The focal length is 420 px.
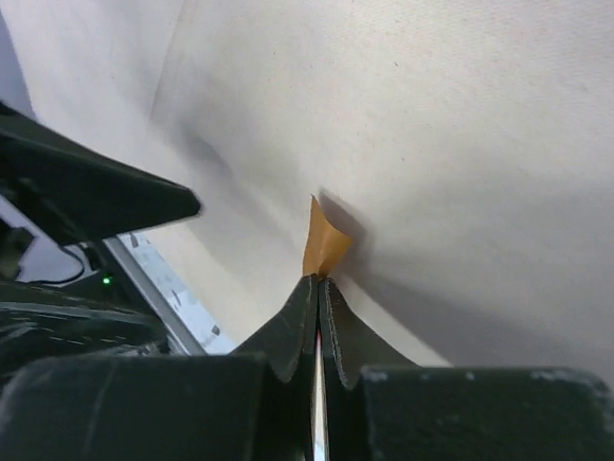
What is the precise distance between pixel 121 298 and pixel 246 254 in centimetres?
28.8

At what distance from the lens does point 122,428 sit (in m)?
0.03

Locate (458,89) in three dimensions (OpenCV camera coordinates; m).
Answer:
(0.035, -0.033, 0.095)

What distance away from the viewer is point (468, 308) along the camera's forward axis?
11.7cm

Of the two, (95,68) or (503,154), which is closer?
(503,154)

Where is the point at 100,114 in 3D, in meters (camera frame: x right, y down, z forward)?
(-0.156, -0.087, 0.320)

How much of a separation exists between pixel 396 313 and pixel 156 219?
0.356 ft

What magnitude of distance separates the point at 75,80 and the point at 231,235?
0.22 meters

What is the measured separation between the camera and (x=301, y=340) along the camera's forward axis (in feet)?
0.29

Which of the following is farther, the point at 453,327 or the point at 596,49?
the point at 453,327

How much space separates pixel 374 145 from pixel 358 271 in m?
0.05

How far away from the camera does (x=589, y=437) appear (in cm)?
2.9

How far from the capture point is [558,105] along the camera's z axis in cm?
8.0

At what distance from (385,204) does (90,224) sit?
0.13 meters

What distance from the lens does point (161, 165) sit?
10.28 inches

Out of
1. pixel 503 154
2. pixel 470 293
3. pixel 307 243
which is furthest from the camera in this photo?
pixel 307 243

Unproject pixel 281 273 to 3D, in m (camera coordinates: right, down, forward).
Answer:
(-0.012, 0.020, 0.194)

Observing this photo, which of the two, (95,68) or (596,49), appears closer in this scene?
(596,49)

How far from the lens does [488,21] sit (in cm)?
8.5

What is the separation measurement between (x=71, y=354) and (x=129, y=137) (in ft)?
0.60

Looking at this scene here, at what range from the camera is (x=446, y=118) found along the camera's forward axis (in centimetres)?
10.0

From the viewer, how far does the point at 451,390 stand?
0.03m

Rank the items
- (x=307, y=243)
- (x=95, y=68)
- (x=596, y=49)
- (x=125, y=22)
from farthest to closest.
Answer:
(x=95, y=68) > (x=125, y=22) > (x=307, y=243) > (x=596, y=49)
